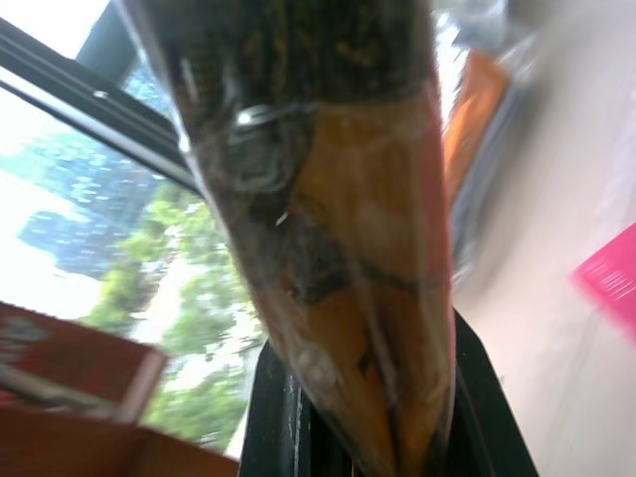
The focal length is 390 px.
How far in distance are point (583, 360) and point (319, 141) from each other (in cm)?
27.7

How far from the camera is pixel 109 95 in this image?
757 mm

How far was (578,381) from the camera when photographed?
24.5 centimetres

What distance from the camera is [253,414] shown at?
61 mm

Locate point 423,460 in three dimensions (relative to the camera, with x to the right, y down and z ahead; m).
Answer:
(0.016, 0.034, 0.059)

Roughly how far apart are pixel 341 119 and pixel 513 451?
0.174 feet

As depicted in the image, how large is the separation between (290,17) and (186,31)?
0.039 feet

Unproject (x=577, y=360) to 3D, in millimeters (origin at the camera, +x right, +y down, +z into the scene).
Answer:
(168, 78, 250)

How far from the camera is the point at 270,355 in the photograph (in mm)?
69

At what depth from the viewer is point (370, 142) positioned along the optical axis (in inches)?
1.84

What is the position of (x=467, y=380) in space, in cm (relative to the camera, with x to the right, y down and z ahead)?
(2.5, 2.3, 6.4)

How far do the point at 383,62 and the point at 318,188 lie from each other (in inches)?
0.64

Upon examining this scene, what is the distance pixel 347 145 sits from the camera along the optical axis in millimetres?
46

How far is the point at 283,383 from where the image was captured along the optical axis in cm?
6.4

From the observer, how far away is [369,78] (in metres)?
0.04

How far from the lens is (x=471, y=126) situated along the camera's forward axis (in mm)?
368
